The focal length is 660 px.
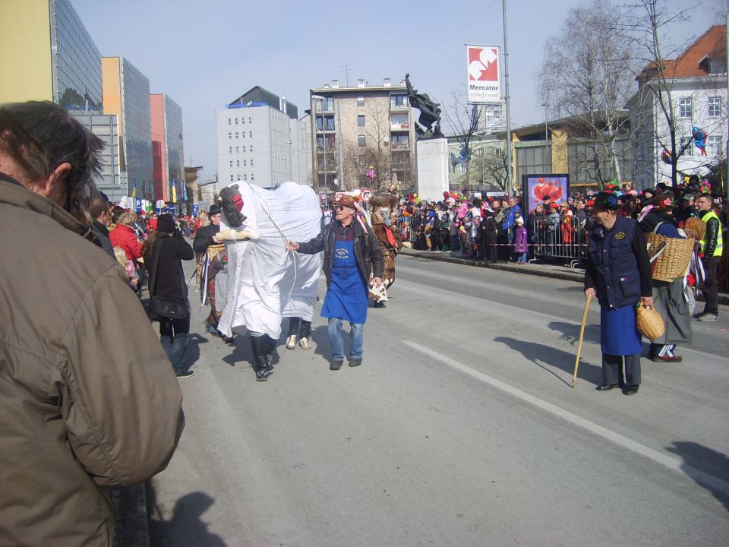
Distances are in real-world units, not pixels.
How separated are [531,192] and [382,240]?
30.4 feet

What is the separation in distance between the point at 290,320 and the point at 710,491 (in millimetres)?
5721

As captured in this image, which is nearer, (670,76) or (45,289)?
(45,289)

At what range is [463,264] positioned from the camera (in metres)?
21.2

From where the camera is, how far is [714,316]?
10305mm

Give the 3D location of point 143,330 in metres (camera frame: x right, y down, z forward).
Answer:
(-0.55, 0.14, 1.64)

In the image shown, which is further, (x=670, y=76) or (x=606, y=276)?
(x=670, y=76)

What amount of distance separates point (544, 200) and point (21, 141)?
19.0 m

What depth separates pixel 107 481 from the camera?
1.63 metres

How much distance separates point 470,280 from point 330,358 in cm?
899

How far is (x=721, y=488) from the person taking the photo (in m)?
4.19

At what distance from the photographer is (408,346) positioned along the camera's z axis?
8.52 m

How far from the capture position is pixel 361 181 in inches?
1967

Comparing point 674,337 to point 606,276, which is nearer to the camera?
point 606,276

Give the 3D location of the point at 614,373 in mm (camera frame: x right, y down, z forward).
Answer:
(2412, 963, 6340)

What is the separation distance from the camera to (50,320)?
1.51 meters

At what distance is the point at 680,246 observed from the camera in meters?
7.29

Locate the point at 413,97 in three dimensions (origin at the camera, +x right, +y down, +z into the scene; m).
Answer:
(2.59, -9.30, 34.78)

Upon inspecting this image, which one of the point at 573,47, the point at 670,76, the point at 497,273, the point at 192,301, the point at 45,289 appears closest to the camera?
the point at 45,289

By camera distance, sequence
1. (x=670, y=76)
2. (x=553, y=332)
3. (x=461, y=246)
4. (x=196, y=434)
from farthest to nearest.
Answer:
(x=670, y=76) > (x=461, y=246) > (x=553, y=332) > (x=196, y=434)

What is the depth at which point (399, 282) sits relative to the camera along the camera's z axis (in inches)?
633

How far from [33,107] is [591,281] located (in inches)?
227

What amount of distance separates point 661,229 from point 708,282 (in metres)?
3.33
